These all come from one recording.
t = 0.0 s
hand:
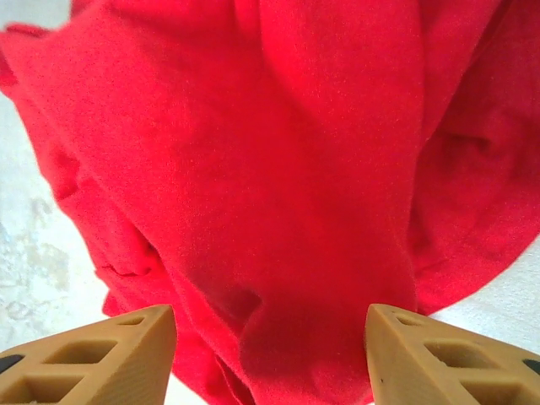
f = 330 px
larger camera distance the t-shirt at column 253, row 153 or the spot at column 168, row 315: the t-shirt at column 253, row 153
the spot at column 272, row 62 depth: 11 cm
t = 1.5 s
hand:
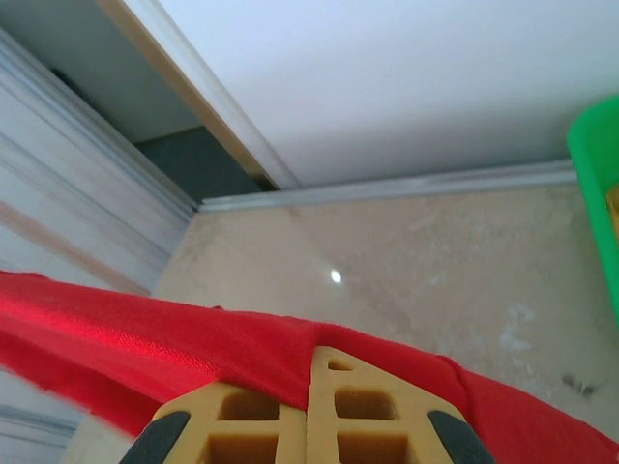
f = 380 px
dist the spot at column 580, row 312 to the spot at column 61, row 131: 92 cm
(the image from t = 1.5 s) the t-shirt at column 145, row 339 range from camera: 10 cm
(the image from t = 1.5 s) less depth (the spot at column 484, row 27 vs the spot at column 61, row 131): the spot at column 484, row 27
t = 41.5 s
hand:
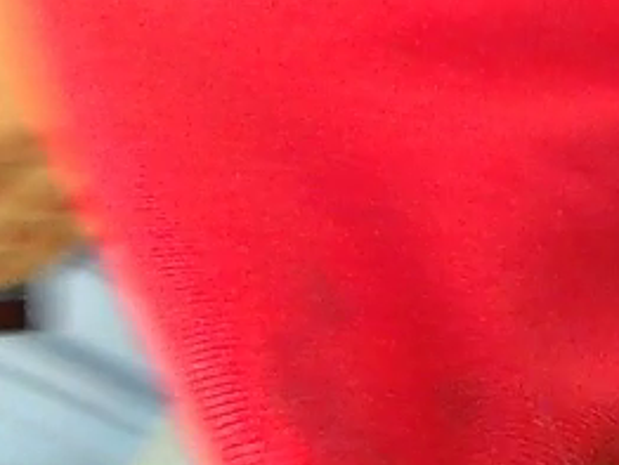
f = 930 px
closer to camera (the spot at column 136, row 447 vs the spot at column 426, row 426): the spot at column 426, row 426
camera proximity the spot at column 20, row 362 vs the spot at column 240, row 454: the spot at column 240, row 454
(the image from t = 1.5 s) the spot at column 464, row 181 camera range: 61 cm
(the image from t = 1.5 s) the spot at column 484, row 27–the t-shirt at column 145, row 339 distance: 54 cm
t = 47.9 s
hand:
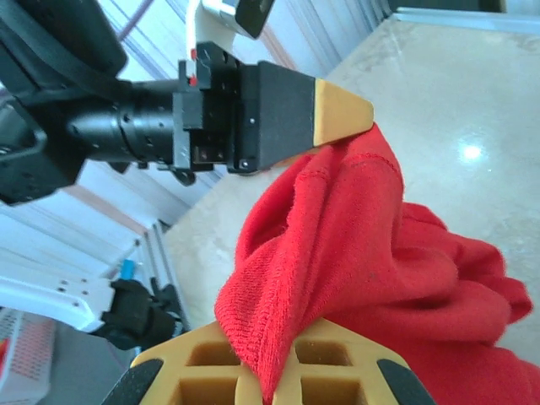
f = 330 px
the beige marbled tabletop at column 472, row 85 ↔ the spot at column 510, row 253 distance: 28 cm
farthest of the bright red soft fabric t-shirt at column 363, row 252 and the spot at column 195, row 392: the bright red soft fabric t-shirt at column 363, row 252
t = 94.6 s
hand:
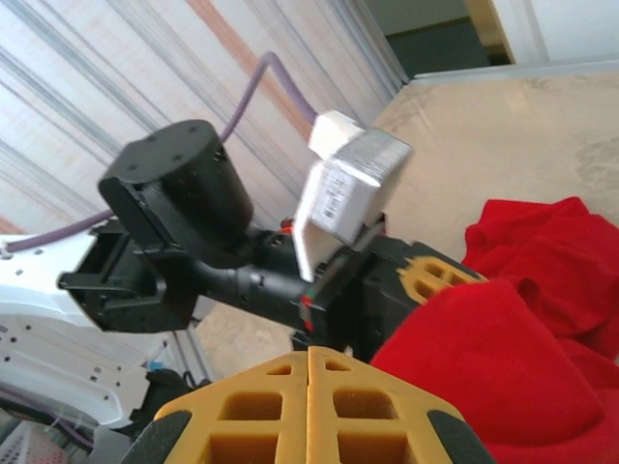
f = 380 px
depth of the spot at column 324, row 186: 17 cm
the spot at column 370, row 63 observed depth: 87 cm
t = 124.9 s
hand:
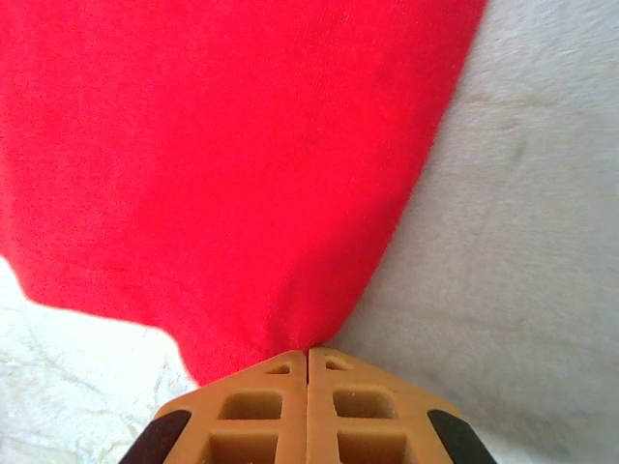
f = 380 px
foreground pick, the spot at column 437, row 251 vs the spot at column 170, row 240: the spot at column 437, row 251
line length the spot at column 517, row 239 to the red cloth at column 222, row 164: 7 cm
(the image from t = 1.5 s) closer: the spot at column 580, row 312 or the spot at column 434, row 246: the spot at column 580, row 312
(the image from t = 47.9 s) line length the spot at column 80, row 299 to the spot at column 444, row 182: 51 cm
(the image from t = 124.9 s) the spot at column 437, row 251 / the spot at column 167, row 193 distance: 7 cm
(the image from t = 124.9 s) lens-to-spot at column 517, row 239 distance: 7 cm
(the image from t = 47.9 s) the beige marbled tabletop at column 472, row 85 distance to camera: 51 cm
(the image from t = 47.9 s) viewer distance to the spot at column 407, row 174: 49 cm
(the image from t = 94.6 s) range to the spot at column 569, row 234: 37 cm
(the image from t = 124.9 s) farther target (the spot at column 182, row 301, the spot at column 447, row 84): the spot at column 182, row 301
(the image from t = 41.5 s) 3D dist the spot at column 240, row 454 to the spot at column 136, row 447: 79 cm
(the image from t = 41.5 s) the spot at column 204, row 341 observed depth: 8 cm
